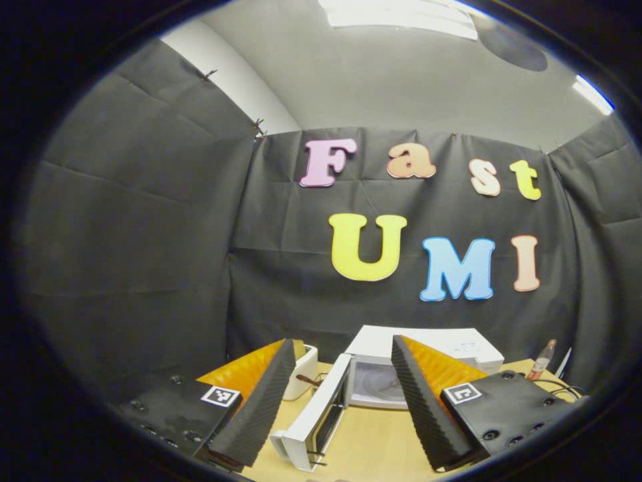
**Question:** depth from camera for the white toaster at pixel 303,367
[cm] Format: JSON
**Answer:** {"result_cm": 56.7}

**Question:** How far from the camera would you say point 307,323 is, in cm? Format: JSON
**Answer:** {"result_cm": 87.7}

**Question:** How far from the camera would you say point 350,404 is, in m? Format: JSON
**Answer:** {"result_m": 0.479}

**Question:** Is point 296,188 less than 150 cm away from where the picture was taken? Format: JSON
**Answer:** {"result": true}

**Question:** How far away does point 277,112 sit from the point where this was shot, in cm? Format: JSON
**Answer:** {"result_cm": 219.8}

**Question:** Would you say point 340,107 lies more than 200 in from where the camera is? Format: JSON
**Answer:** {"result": false}

